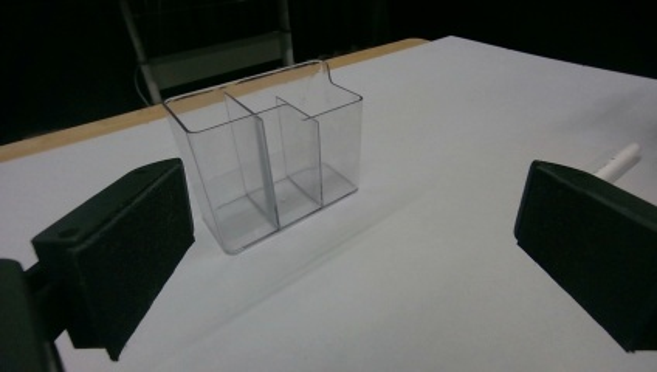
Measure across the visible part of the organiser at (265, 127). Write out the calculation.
Physical span ≈ 11.6 cm
Edges: (254, 77), (301, 218)
Apparent span = sqrt((301 - 254)^2 + (218 - 77)^2) = 149 px
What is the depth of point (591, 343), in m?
0.188
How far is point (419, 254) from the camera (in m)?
0.243
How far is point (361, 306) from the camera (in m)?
0.212
